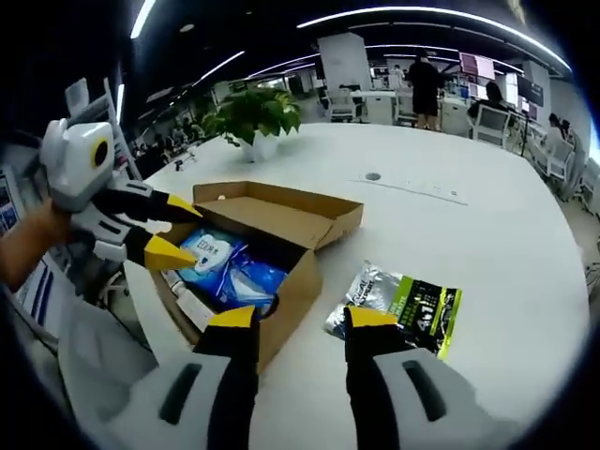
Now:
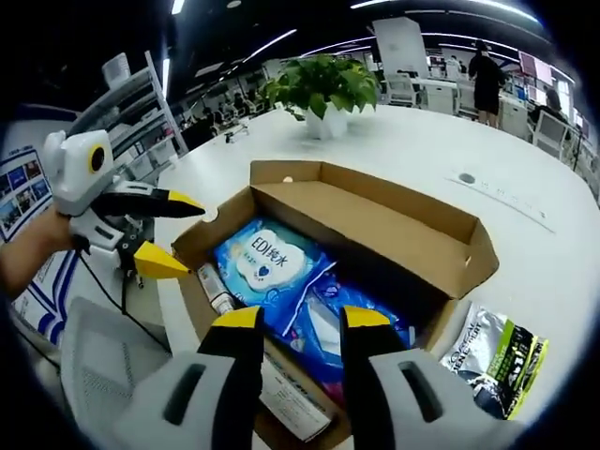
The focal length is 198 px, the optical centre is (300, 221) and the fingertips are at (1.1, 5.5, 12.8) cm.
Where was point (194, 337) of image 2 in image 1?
[168, 321]
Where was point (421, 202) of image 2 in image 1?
[317, 200]
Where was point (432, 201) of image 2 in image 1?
[324, 197]
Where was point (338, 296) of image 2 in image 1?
[250, 265]
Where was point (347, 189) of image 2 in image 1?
[265, 199]
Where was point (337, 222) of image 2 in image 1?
[254, 221]
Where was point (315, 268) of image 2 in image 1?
[234, 251]
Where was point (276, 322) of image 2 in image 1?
[211, 288]
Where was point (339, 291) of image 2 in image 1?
[250, 262]
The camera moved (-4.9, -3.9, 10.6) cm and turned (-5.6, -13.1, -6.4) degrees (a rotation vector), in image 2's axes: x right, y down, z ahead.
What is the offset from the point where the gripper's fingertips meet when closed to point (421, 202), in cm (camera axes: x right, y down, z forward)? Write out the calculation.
In image 1: (317, 200)
Lens distortion: too large to triangulate
Estimated depth ≈ 24.1 cm
Right of the camera ≈ 17.1 cm
Down from the camera ≈ -2.8 cm
Offset = (right, down, depth) - fingertips = (17.1, -2.8, 24.1) - (1.1, 5.5, 12.8) = (16.0, -8.3, 11.3) cm
If I closed now, would that point be between the fingertips? no
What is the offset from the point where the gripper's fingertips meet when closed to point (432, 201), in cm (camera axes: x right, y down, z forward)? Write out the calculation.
In image 1: (324, 197)
Lens distortion: too large to triangulate
Estimated depth ≈ 22.7 cm
Right of the camera ≈ 18.2 cm
Down from the camera ≈ -2.8 cm
Offset = (right, down, depth) - fingertips = (18.2, -2.8, 22.7) - (1.1, 5.5, 12.8) = (17.1, -8.3, 9.9) cm
If I closed now, would that point be between the fingertips? no
